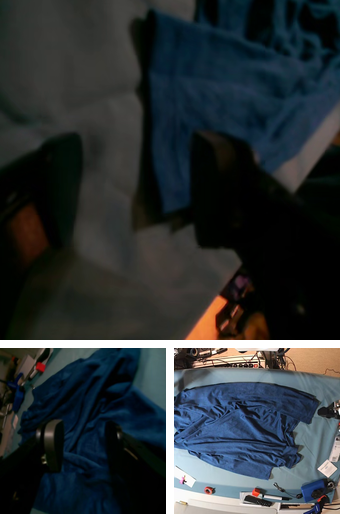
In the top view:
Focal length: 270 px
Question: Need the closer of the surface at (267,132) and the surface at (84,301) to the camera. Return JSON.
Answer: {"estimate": "surface at (84,301)"}

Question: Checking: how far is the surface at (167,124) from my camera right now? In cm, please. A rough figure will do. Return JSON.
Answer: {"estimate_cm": 15}

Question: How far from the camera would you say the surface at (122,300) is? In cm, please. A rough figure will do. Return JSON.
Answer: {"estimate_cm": 14}

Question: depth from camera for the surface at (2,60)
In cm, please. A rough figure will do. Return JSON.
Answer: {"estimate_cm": 8}

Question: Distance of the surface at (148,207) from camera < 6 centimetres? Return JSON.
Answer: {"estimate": false}

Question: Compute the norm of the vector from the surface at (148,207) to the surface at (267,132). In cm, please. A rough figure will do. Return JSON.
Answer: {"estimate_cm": 13}

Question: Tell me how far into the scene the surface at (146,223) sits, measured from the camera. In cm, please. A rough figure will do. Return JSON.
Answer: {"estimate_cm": 15}

